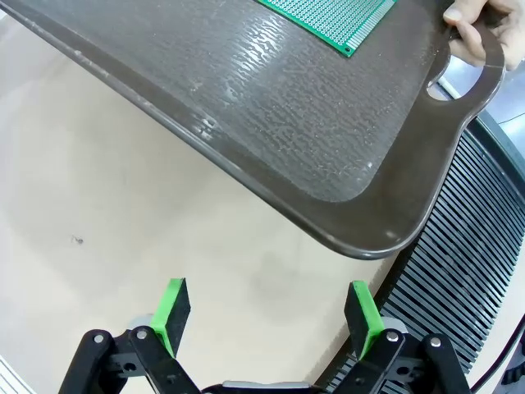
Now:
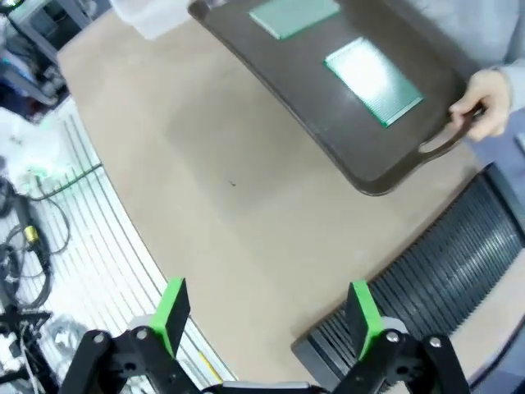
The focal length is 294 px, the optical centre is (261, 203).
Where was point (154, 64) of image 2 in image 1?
out of view
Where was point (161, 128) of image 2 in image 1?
out of view
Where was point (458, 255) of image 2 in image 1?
[467, 253]
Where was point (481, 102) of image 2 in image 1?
[490, 4]
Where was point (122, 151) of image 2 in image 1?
out of view
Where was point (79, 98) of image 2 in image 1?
out of view
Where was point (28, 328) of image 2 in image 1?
out of view
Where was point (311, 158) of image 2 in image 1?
[199, 161]
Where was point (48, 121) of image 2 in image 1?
out of view
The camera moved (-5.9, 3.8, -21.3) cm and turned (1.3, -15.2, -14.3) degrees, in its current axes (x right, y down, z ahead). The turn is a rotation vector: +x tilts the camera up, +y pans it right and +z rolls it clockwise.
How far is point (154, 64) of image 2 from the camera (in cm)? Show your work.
Same point in image 1: out of view, so can't triangulate
Depth: about 54.4 cm
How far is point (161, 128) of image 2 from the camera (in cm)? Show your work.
Same point in image 1: out of view, so can't triangulate
Depth: about 51.8 cm
